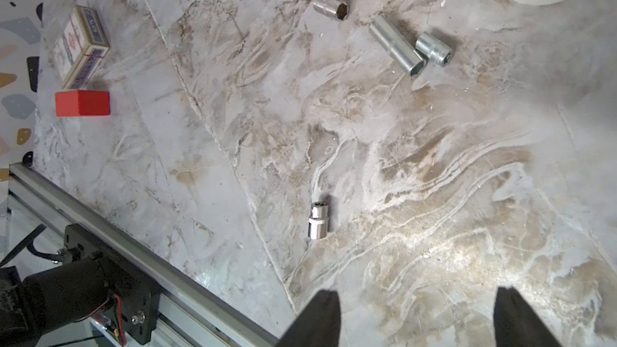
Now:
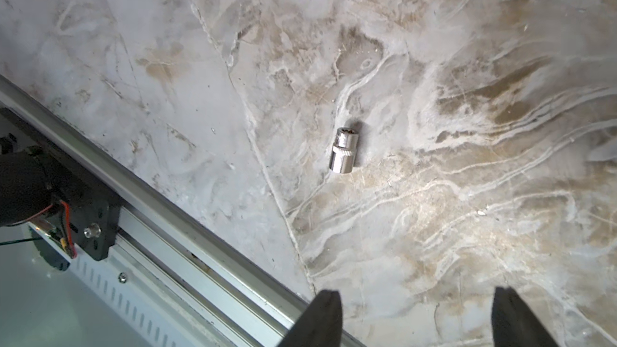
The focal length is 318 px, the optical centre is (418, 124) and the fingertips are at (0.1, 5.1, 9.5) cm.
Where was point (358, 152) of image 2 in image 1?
[330, 219]
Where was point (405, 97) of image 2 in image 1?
[358, 171]
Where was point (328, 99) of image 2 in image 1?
[305, 181]
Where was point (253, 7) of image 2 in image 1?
[247, 120]
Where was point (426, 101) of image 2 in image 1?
[373, 172]
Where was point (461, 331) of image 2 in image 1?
out of view
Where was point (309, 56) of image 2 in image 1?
[289, 150]
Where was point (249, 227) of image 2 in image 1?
[257, 296]
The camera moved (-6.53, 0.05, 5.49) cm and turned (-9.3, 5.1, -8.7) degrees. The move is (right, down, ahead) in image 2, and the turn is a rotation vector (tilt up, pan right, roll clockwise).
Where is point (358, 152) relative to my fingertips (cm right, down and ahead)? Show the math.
Match in image 1: (330, 219)
Lens distortion: small
Corrected for the turn = (330, 219) rotated by (9.3, -5.1, 8.7) degrees = (292, 151)
Shift in x = 292 - 358 = -66 px
Pixels from centre = 292 - 418 = -126 px
Depth = (focal length * move right - pixels from centre * move ahead) / shift = (318 * (-6.53) - (-126) * 5.49) / (-66) = (-2076.54 - (-691.74)) / (-66) = -1384.8 / (-66) = 21.0 cm
Right of the camera ~ -4.0 cm
Down from the camera ~ 1.7 cm
From the fingertips = (right, down, depth) - fingertips = (-4.0, 1.7, 21.0) - (0.1, 5.1, 9.5) = (-4.1, -3.4, 11.5) cm
Between the fingers? no
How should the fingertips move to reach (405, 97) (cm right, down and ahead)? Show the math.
Match in image 1: (358, 171)
Lens distortion: small
Corrected for the turn = (358, 171) rotated by (9.3, -5.1, 8.7) degrees = (326, 108)
Shift in x = 326 - 405 = -79 px
Pixels from centre = 326 - 418 = -92 px
Depth = (focal length * move right - pixels from centre * move ahead) / shift = (318 * (-6.53) - (-92) * 5.49) / (-79) = (-2076.54 - (-505.08)) / (-79) = -1571.46 / (-79) = 19.9 cm
Right of the camera ~ -0.8 cm
Down from the camera ~ -1.5 cm
From the fingertips = (right, down, depth) - fingertips = (-0.8, -1.5, 19.9) - (0.1, 5.1, 9.5) = (-0.9, -6.6, 10.4) cm
Between the fingers? no
